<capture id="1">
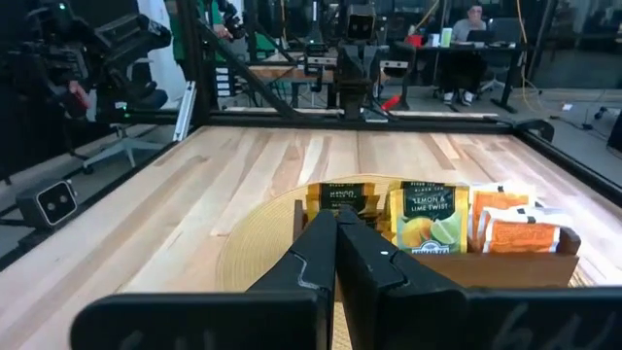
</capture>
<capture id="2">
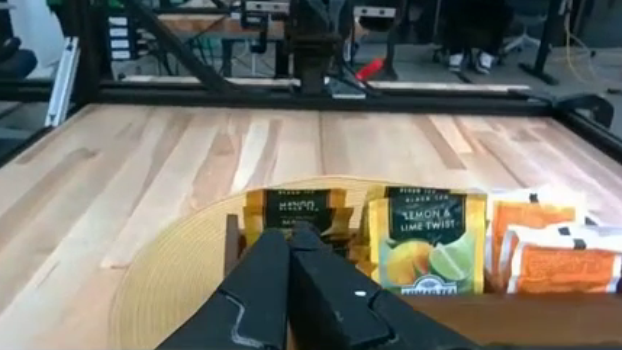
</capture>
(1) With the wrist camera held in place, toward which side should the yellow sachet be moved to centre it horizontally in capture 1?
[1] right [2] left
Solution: 2
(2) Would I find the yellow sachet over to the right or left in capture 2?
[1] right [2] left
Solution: 1
